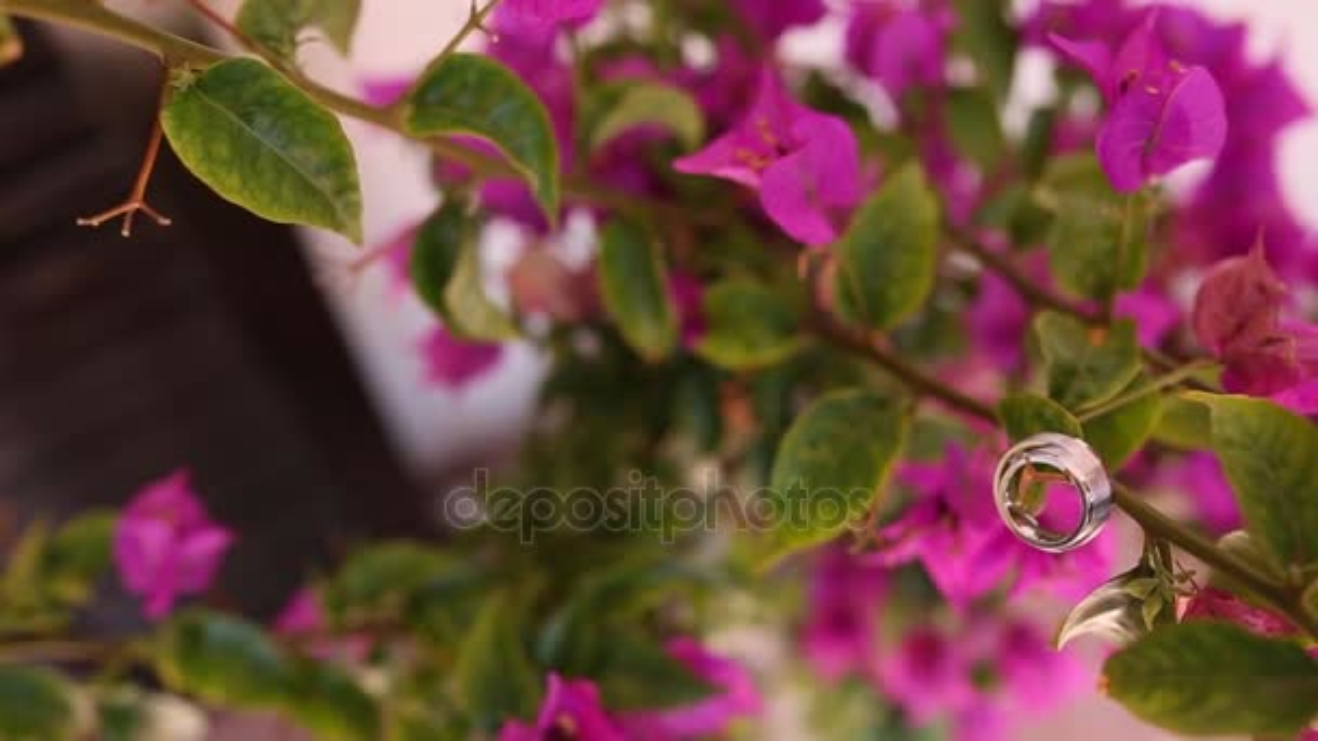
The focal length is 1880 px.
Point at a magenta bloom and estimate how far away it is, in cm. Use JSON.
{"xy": [980, 536], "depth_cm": 37.7}
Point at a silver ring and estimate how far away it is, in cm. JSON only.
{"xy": [1056, 464], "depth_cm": 31.2}
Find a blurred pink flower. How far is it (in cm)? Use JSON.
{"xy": [168, 544], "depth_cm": 45.2}
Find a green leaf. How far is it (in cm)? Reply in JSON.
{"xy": [265, 146], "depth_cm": 33.2}
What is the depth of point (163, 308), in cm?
67.2
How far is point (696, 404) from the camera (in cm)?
51.3
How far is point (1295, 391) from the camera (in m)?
0.34
